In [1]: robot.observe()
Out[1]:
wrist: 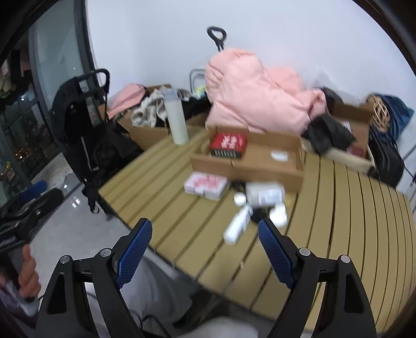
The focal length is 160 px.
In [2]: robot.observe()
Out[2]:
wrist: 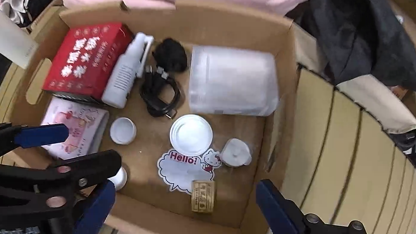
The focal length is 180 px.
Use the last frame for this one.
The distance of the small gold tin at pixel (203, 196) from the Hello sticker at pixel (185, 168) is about 3 centimetres.
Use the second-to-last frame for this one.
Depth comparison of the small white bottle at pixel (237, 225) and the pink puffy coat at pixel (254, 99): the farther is the pink puffy coat.
